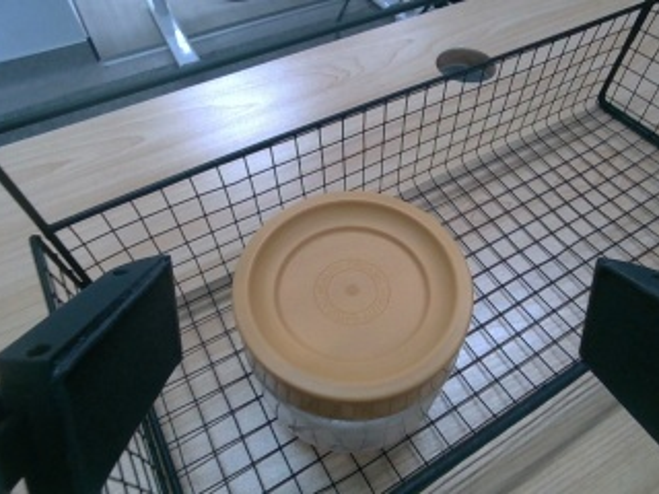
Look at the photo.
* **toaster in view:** false
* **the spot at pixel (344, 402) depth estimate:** 0.12m
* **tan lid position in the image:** (351, 295)
